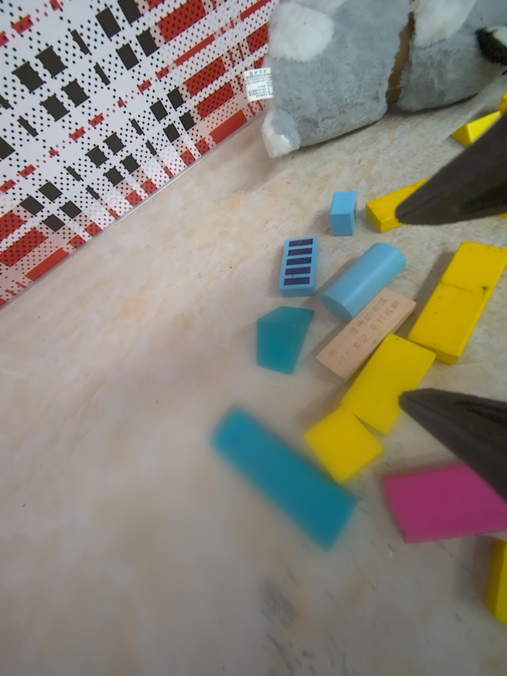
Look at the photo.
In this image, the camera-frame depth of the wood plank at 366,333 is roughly 20.4 centimeters.
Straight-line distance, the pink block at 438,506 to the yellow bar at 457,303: 12.2 centimeters.
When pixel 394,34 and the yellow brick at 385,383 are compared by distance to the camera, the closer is the yellow brick at 385,383.
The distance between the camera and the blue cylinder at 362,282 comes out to 20.8 centimeters.
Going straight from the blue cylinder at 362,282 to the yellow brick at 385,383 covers 7.3 centimeters.
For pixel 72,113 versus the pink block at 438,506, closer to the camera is the pink block at 438,506.
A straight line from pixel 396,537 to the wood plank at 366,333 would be 11.7 centimeters long.
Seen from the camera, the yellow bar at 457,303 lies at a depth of 19.2 centimeters.
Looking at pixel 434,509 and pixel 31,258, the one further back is pixel 31,258.
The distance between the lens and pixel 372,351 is 20.0 centimeters.
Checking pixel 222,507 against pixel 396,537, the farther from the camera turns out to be pixel 222,507.
